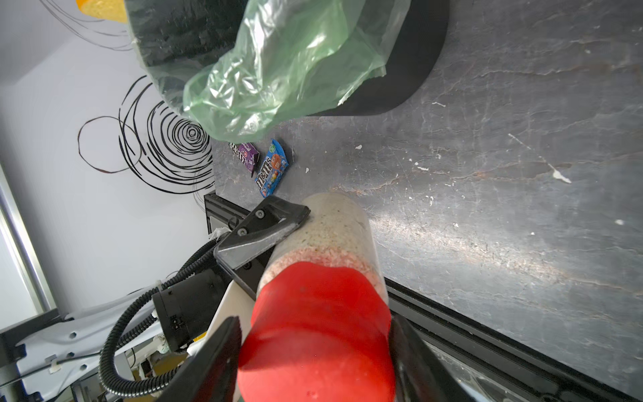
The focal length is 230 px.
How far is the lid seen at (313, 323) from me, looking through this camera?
79 mm.

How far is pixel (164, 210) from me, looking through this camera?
656 mm.

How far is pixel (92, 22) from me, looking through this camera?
472 mm.

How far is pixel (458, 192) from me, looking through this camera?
277 mm.

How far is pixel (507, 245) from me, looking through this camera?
257 mm.

